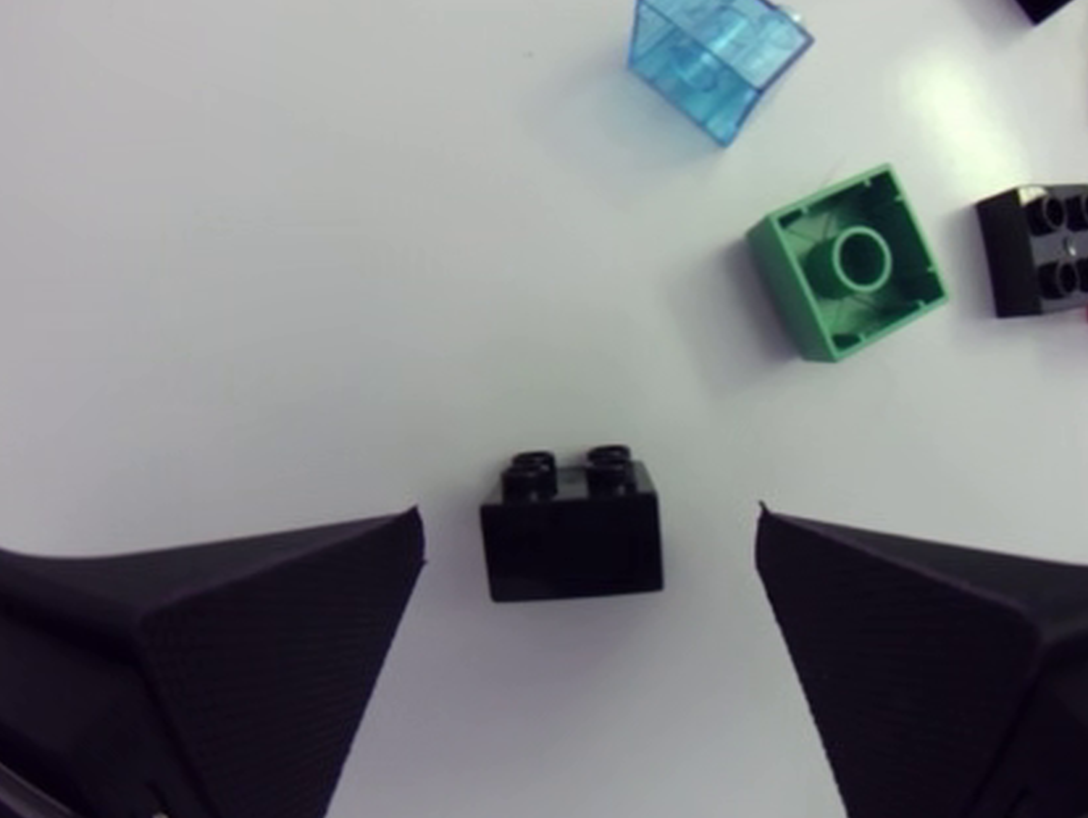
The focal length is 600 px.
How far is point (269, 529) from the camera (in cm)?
13.4
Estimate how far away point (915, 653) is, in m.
0.052
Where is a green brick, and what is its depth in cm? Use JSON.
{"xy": [850, 261], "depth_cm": 11.6}
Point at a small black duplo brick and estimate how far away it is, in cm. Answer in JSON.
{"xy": [571, 522], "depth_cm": 10.1}
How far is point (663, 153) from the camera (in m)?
0.130
